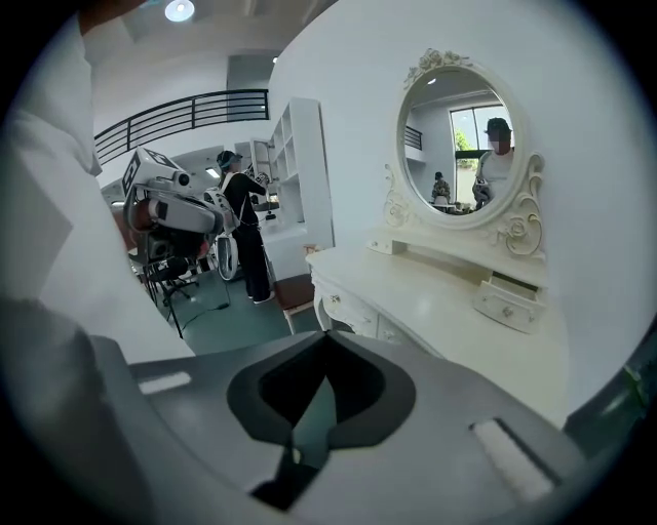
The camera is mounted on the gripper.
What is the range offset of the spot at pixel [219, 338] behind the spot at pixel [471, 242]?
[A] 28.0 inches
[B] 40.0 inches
[A] 28.0 inches
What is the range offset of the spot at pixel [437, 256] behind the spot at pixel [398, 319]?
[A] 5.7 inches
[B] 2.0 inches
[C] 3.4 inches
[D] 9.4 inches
[D] 9.4 inches
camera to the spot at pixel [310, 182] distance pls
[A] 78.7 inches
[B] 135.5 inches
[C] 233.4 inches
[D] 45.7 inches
[D] 45.7 inches
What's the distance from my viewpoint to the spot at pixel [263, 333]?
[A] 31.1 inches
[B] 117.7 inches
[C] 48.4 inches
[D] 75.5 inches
[C] 48.4 inches
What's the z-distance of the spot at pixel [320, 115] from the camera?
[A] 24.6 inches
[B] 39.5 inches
[B] 39.5 inches
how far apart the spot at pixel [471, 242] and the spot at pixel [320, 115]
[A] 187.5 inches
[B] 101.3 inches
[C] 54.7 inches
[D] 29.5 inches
[C] 54.7 inches
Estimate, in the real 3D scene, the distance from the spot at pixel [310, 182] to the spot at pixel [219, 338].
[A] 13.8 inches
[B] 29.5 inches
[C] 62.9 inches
[C] 62.9 inches
